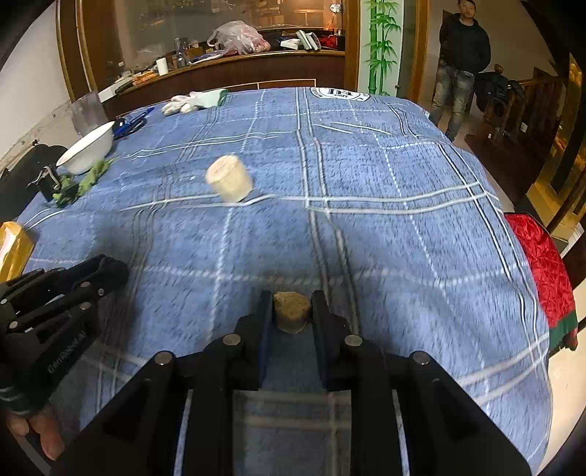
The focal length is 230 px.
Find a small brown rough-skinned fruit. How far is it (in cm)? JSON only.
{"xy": [292, 309], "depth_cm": 11.2}
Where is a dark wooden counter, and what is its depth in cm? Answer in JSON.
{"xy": [234, 70], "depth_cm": 59.6}
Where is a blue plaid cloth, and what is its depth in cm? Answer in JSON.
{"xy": [385, 227], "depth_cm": 16.2}
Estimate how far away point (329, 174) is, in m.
0.203
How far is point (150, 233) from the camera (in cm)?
16.9
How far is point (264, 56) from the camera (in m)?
0.563
